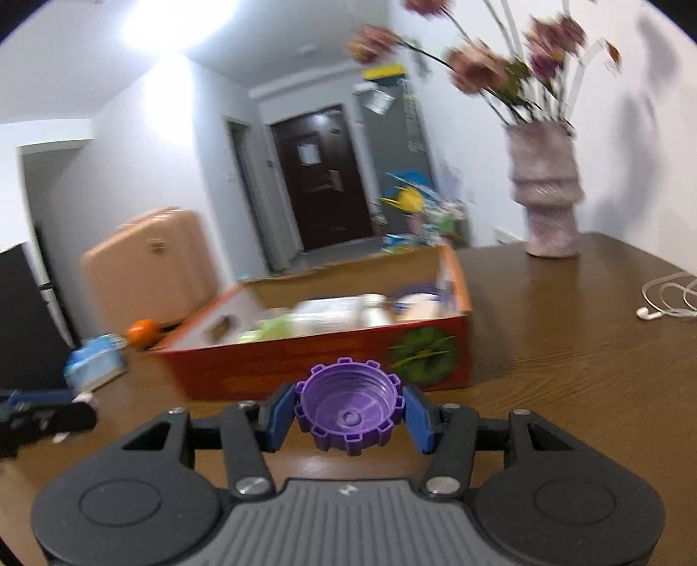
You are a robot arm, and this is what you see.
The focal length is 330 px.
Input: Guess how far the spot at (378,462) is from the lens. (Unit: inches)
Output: 8.4in
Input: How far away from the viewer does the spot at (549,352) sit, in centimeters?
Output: 27.0cm
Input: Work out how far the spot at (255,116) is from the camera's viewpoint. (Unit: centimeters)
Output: 400.5cm
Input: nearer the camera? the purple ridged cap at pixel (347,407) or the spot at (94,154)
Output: the purple ridged cap at pixel (347,407)
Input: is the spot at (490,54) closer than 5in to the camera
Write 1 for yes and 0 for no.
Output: 0
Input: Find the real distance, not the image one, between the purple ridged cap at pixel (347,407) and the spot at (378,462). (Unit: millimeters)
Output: 92mm
